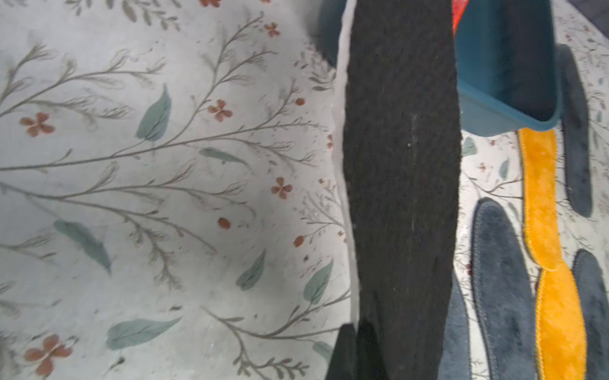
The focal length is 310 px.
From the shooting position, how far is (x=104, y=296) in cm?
17.5

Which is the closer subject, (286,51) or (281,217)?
(281,217)

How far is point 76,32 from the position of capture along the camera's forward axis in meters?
0.19

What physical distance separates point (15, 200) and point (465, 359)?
0.989 feet

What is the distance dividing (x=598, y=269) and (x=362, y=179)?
17.64 inches

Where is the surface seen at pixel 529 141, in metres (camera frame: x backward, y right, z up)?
(-0.327, 0.271, 0.055)

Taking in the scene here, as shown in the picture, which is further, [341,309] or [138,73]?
[341,309]

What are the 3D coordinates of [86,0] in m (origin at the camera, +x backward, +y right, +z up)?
(-0.191, -0.122, 0.102)

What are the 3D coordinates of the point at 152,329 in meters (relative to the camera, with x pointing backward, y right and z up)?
(-0.180, -0.076, -0.067)

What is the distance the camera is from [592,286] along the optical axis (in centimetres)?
32.8

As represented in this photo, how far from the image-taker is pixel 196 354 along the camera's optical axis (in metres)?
0.19

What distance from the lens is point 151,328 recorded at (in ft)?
0.59

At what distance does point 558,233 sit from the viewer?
0.32 meters

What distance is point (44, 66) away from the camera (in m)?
0.18

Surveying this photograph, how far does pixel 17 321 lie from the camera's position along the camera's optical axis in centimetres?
16.4

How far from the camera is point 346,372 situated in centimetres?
7.6

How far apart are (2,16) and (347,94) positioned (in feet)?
0.65

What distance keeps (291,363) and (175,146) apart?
142mm

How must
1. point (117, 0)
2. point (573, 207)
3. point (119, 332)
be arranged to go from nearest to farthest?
point (119, 332) → point (117, 0) → point (573, 207)

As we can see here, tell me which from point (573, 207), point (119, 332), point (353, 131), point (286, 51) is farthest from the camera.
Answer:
point (573, 207)

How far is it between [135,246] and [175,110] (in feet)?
0.25

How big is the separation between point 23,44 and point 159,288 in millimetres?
136

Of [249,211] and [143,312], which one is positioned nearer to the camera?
[143,312]
